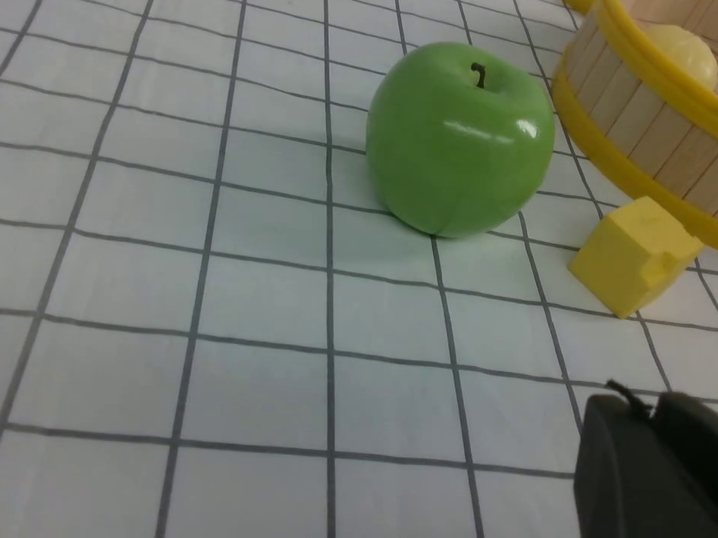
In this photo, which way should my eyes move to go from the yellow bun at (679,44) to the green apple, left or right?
left

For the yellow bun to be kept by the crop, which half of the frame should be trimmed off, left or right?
left

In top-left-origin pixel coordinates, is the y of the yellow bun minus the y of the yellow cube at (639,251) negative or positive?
negative

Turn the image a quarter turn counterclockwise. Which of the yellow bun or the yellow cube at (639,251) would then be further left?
the yellow bun

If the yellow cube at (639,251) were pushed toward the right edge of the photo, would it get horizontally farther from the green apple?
yes

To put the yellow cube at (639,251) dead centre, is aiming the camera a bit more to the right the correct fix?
yes

